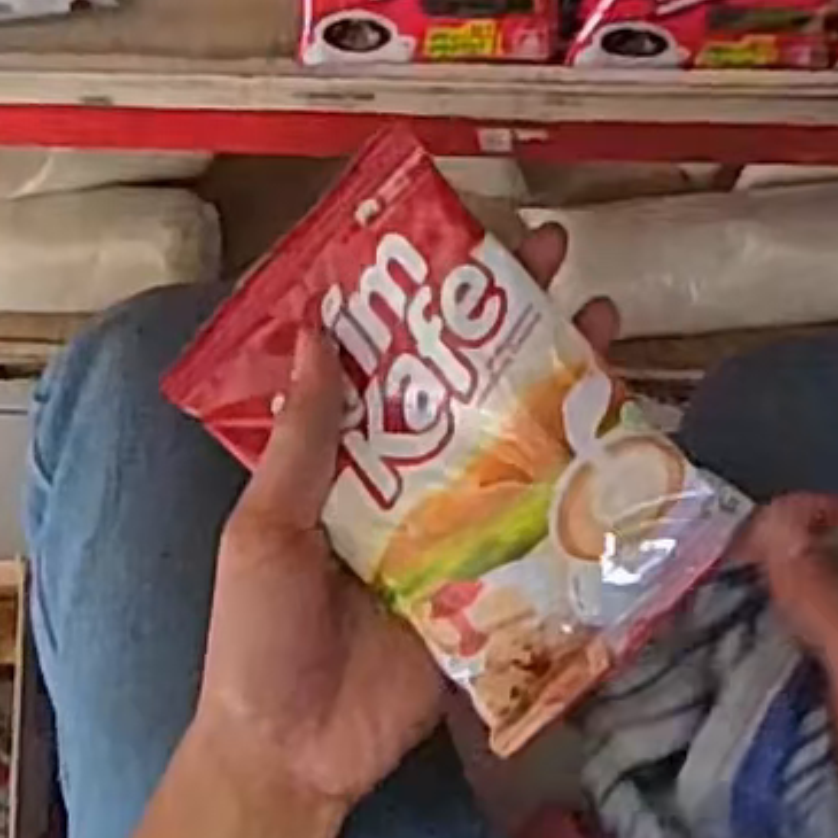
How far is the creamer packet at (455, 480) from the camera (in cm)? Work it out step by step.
Endpoints: (275, 244), (639, 640)
Real size ≈ 15.8 cm
Apparent size = sqrt((639 - 275)^2 + (640 - 244)^2) = 538 px
Focal length ≈ 1360 px
Distance = focal length * real size / apparent size = 1360 * 15.8 / 538 = 39.9 cm
